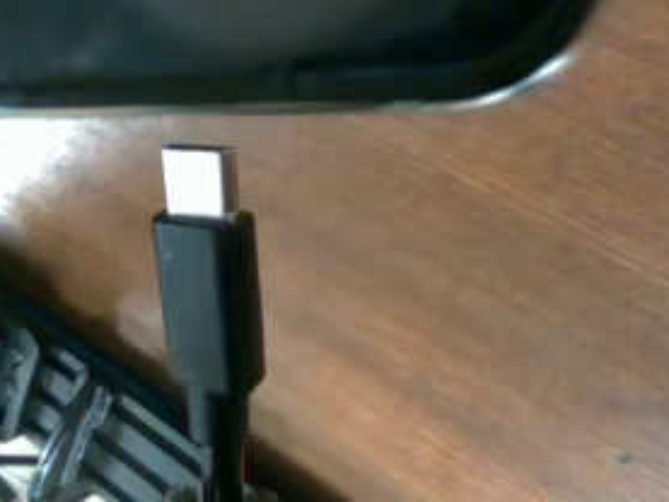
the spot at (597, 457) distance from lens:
29 cm.
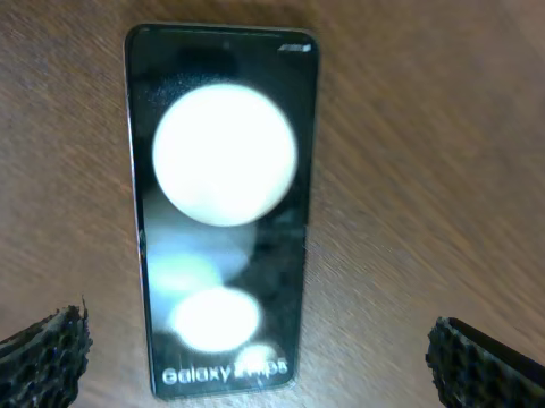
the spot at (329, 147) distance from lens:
16 cm.
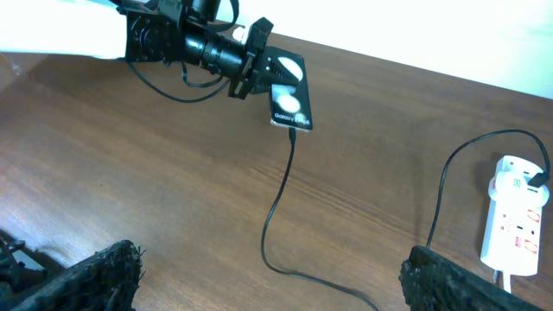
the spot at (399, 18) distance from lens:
61 cm.
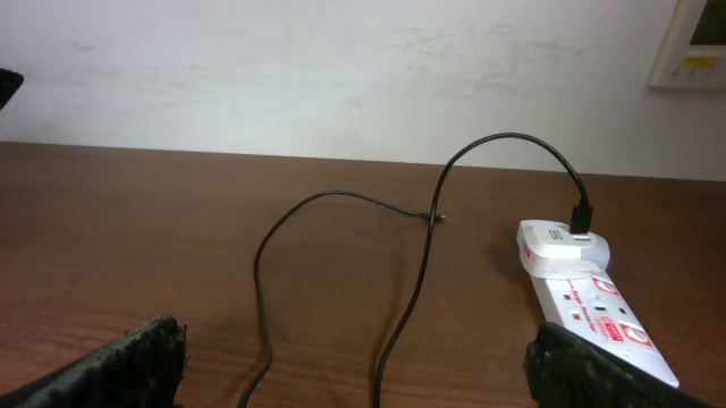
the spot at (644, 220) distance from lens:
47 cm.
